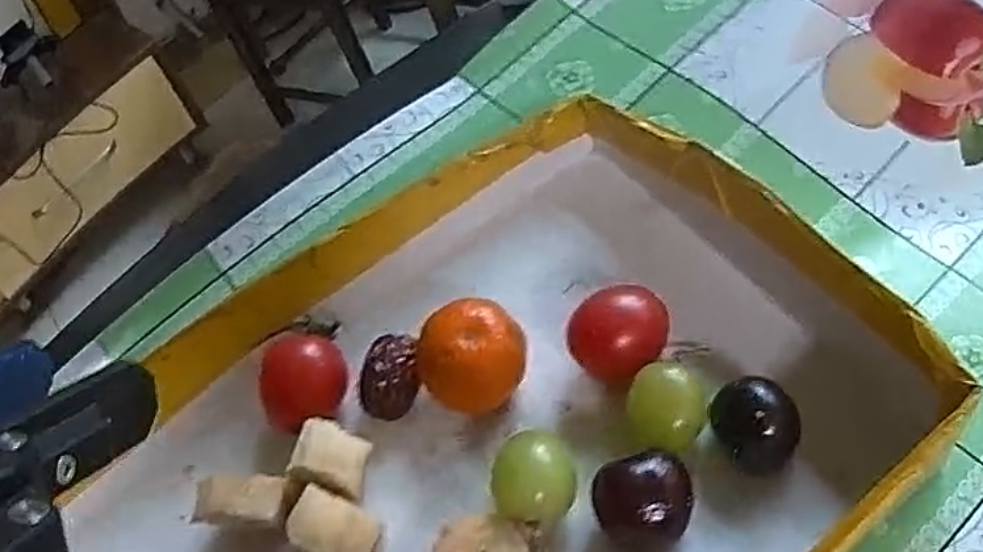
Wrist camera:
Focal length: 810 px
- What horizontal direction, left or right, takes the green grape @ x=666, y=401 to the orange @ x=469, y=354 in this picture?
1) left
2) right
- 1)
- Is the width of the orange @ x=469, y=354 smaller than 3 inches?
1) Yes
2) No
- 1)
